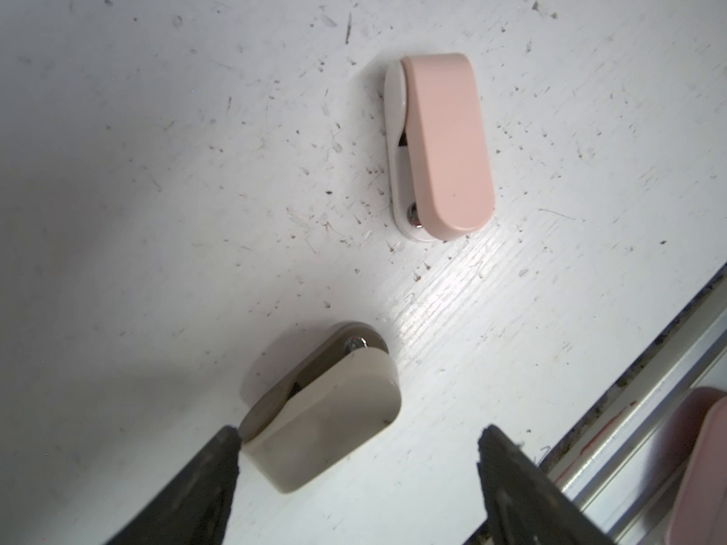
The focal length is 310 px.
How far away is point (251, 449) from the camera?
0.348 feet

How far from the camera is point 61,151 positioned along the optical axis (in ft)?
0.375

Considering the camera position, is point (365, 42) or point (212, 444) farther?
point (365, 42)

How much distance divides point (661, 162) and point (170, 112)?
228mm

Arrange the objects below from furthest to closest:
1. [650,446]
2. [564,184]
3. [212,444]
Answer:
[650,446] > [564,184] > [212,444]

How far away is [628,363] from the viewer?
0.164 metres

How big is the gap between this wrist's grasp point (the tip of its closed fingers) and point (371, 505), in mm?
77

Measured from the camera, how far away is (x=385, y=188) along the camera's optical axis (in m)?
0.134

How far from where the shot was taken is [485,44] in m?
0.135

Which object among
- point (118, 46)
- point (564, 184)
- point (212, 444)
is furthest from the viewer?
point (564, 184)

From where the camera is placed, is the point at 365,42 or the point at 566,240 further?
the point at 566,240

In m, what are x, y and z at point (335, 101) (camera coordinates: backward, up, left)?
(-0.127, 0.067, 0.012)

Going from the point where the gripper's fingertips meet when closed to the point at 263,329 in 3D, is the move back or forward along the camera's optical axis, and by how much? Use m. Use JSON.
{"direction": "forward", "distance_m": 0.038}

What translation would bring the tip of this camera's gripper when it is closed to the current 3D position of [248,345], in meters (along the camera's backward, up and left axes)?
(-0.037, 0.019, 0.047)

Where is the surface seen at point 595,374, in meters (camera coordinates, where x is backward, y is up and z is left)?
(-0.161, -0.049, -0.119)

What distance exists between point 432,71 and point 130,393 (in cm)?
16.5

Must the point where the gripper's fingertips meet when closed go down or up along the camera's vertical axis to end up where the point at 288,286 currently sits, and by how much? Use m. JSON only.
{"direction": "up", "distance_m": 0.043}

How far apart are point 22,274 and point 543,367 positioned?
9.03 inches

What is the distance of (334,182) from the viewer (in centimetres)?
13.1

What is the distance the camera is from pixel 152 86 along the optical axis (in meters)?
0.117

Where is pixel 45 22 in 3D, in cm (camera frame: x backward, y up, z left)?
(-10.9, 8.7, 11.8)

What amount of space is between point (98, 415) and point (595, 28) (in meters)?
0.271

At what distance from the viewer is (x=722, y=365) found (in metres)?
0.173

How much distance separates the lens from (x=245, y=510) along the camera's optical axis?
14.0cm

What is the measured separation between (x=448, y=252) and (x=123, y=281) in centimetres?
13.8

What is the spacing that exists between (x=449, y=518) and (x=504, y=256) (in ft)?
0.408
